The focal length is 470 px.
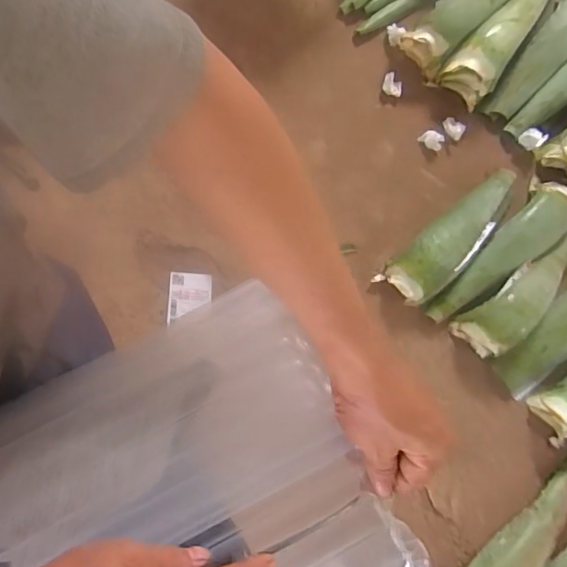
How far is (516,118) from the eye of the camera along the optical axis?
3.389 ft

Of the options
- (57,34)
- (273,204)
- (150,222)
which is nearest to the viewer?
(57,34)

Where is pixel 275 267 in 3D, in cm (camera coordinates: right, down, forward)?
(-0.9, -1.2, 30.5)

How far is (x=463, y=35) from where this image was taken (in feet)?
3.14

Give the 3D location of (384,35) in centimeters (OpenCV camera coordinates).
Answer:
(20.3, -53.1, 99.8)

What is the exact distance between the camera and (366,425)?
1.119 feet

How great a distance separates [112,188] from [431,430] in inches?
26.90

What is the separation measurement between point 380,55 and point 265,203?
865 mm

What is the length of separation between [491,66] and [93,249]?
0.85 meters

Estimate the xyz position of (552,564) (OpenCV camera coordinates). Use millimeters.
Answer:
(420, 448, 916)

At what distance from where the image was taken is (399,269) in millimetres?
897

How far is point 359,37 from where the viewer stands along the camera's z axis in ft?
3.27

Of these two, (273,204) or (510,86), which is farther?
(510,86)

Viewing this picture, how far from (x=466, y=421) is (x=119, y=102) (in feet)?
2.94

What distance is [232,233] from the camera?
298 mm

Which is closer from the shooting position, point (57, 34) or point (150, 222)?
point (57, 34)

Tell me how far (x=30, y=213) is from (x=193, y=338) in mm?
598

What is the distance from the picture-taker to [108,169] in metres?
0.24

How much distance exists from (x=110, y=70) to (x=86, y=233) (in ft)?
2.25

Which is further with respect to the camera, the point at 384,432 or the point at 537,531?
the point at 537,531

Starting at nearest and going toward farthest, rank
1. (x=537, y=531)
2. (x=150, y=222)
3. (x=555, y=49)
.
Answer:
1. (x=150, y=222)
2. (x=537, y=531)
3. (x=555, y=49)

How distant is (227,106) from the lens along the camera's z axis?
0.25 meters

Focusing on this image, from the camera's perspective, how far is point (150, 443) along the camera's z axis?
0.33m
